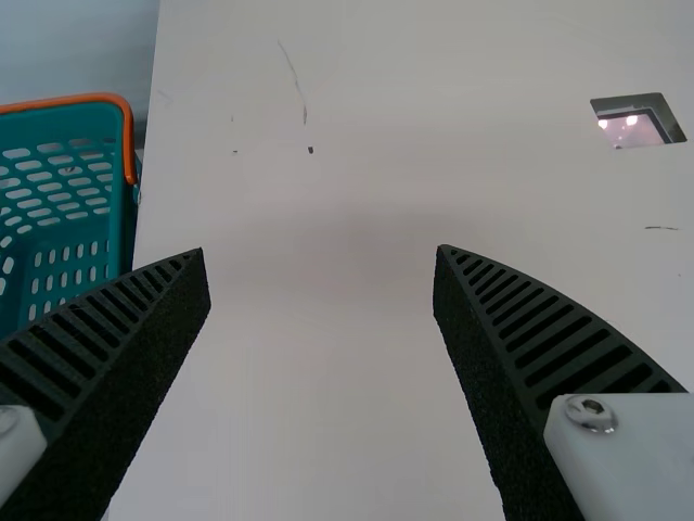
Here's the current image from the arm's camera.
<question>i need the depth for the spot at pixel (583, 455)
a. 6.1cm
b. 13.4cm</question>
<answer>a.</answer>
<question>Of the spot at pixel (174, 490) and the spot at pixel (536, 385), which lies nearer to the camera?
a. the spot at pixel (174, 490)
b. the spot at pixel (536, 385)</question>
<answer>b.</answer>
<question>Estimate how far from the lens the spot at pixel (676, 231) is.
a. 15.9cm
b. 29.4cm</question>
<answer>b.</answer>
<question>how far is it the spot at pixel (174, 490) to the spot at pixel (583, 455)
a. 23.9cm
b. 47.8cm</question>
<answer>a.</answer>
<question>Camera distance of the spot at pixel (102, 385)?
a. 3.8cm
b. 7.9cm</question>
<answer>b.</answer>
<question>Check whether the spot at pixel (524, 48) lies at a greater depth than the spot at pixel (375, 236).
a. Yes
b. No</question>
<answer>a.</answer>
